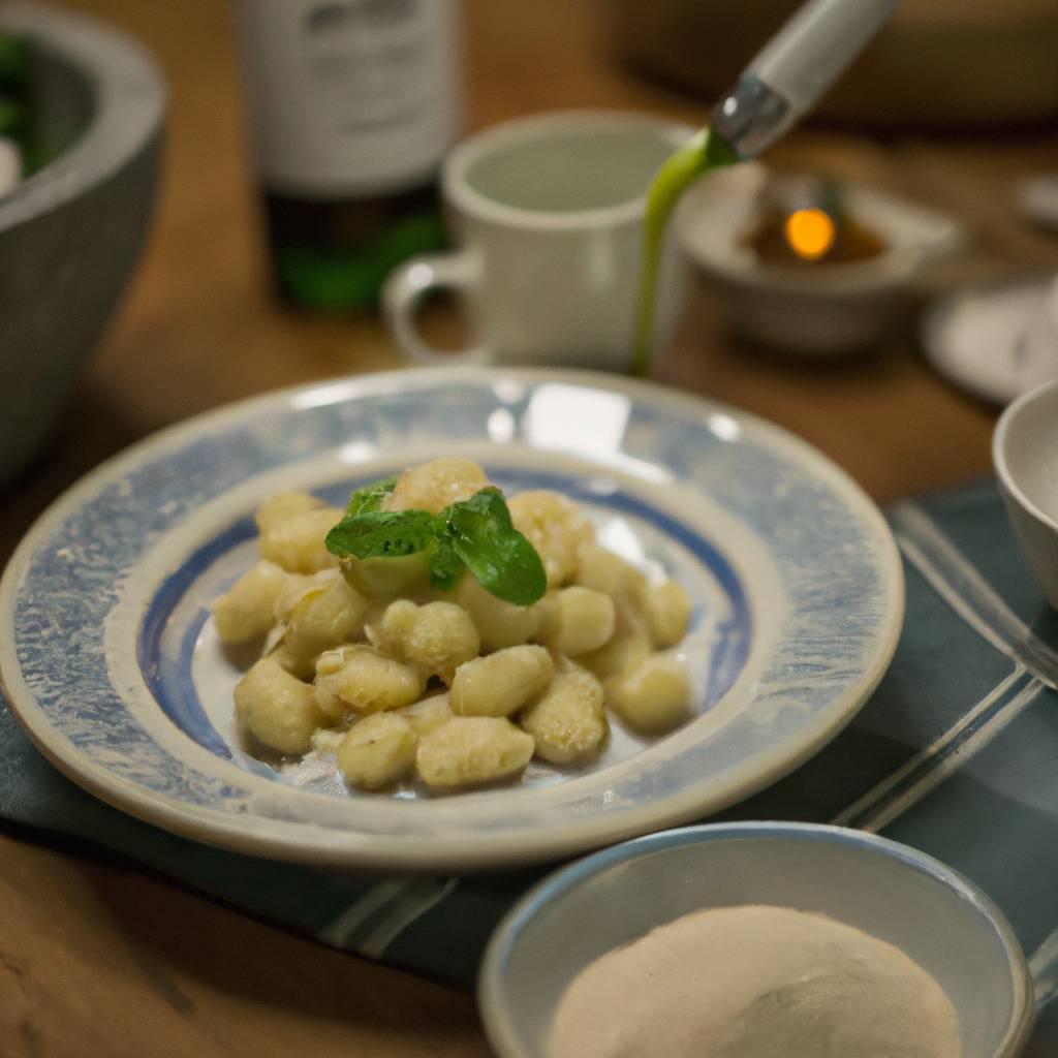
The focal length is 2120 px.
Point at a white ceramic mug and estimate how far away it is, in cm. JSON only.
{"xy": [548, 241], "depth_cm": 71.9}
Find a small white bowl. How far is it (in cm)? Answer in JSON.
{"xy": [819, 290], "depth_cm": 74.9}
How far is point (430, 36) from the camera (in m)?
0.788
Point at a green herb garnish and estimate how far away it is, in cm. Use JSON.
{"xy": [446, 541], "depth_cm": 57.3}
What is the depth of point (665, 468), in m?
0.662
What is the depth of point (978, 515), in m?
0.655
